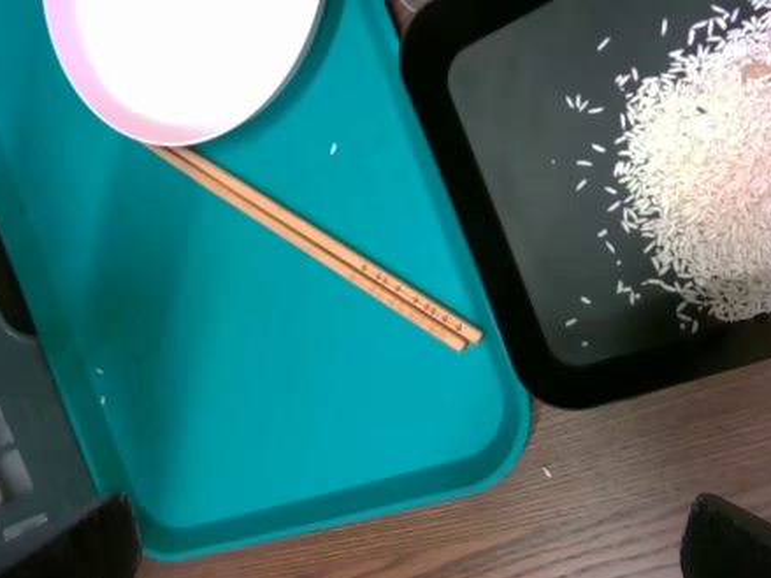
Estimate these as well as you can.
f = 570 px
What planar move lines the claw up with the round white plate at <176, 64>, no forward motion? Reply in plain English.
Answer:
About 135 mm to the left and 66 mm up.
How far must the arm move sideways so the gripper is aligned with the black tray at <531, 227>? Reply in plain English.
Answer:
59 mm to the right.
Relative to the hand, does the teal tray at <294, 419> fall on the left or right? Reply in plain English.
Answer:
Left, judging by the image.
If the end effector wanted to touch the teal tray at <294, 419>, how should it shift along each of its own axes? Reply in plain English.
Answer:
The TCP reaches the teal tray at <294, 419> after a tool-frame translation of 69 mm to the left, 128 mm down and 212 mm forward.
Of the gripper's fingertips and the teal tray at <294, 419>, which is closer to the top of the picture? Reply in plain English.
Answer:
The teal tray at <294, 419> is closer to the top edge than the gripper's fingertips.
